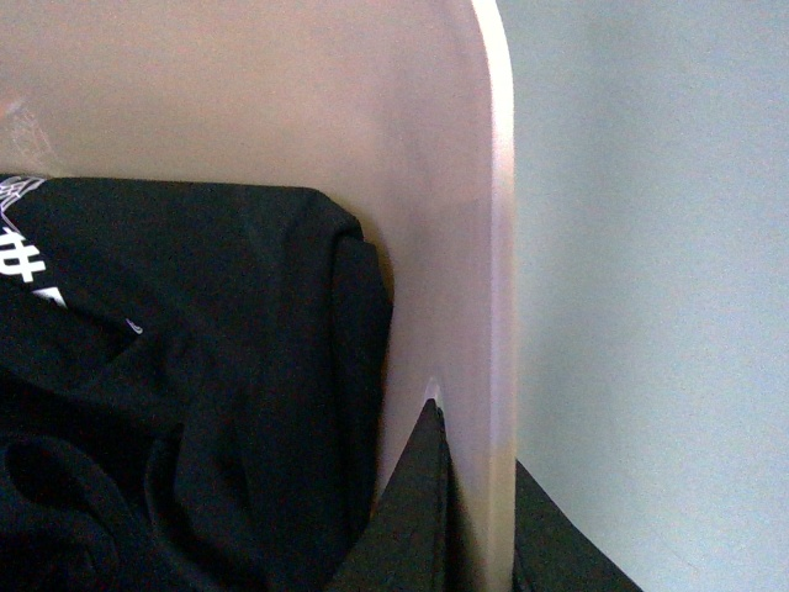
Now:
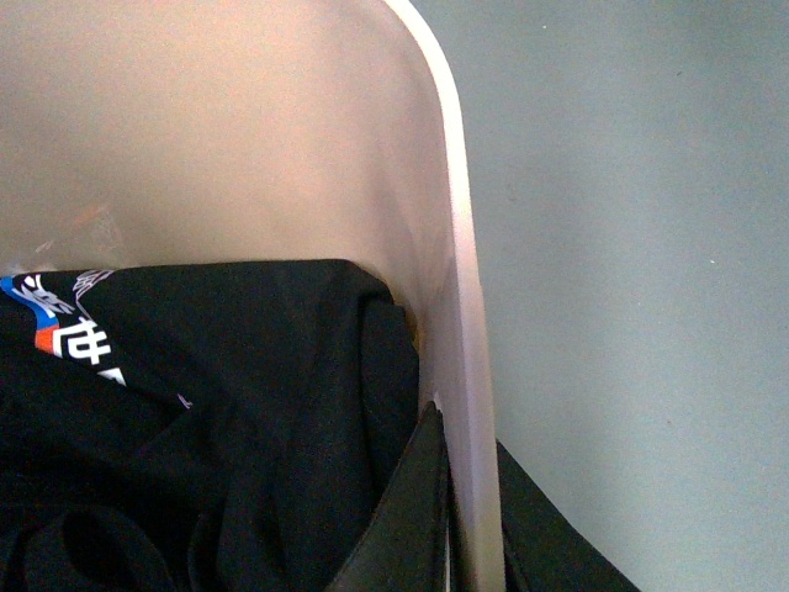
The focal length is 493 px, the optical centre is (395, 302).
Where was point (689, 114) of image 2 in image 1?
out of view
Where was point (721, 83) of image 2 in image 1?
out of view
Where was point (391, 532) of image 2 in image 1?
on the gripper
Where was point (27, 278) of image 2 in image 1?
out of view
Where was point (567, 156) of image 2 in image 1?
out of view
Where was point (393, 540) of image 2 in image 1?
on the gripper
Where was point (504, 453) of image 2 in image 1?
on the gripper
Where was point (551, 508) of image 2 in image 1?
on the gripper
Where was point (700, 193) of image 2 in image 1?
out of view
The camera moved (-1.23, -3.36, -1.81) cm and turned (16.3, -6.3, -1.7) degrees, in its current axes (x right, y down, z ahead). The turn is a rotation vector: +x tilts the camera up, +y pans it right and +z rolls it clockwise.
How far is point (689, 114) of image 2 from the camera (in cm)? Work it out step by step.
Same point in image 1: out of view, so can't triangulate
Depth by eye ≈ 48.9 cm
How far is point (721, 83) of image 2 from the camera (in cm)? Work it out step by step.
Same point in image 1: out of view, so can't triangulate
Depth by eye ≈ 50.7 cm
